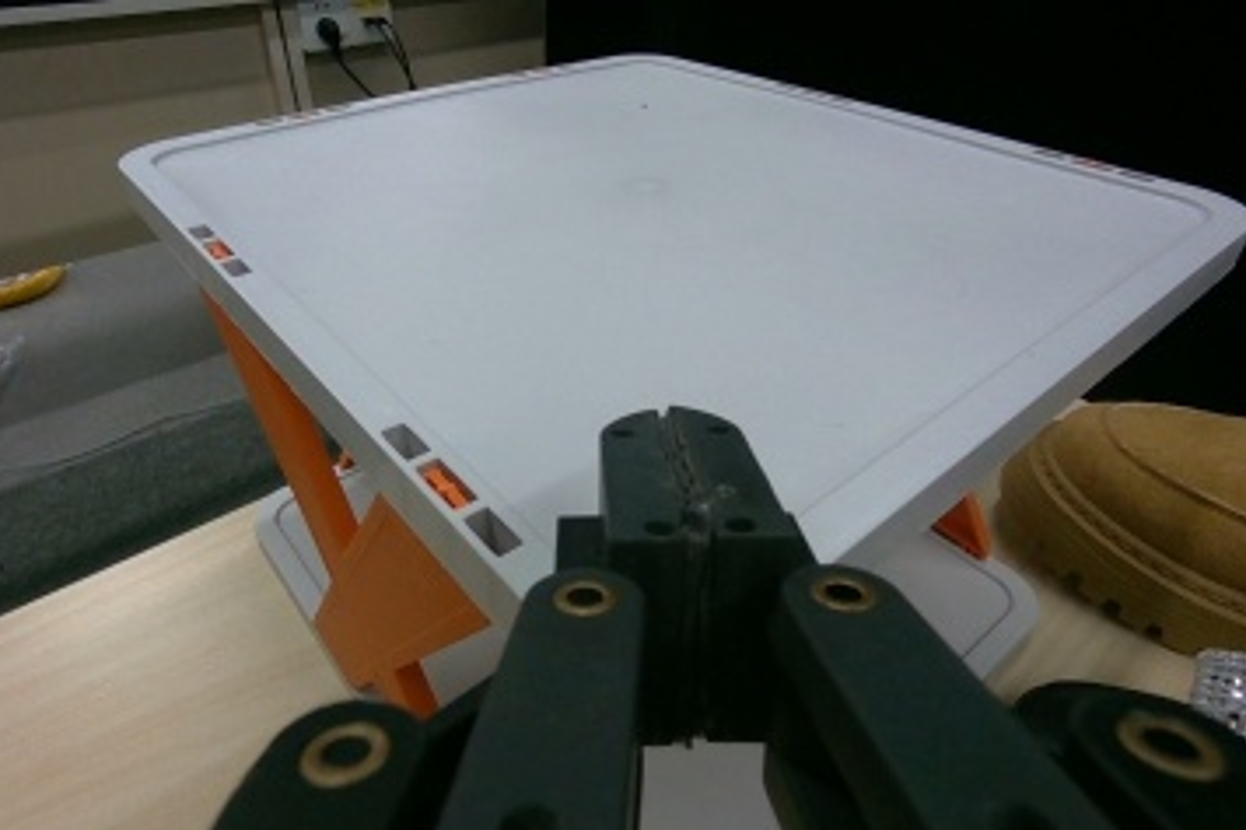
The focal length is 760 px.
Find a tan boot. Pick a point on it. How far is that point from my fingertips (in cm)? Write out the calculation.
Where the fingertips would meet: pixel (669, 471), depth ≈ 11.4 cm
Tan boot: pixel (1174, 506), depth ≈ 28.7 cm
Forward = object depth − fingertip depth = 28.7 − 11.4 = 17.3 cm
Right of the fingertips ≈ 20.7 cm
Down from the fingertips ≈ 2.5 cm
Total distance = √(forward² + right² + down²) = √(17.3² + 20.7² + 2.5²) = 27.1 cm
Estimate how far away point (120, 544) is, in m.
1.181
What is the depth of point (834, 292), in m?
0.173
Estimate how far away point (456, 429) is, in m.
0.130
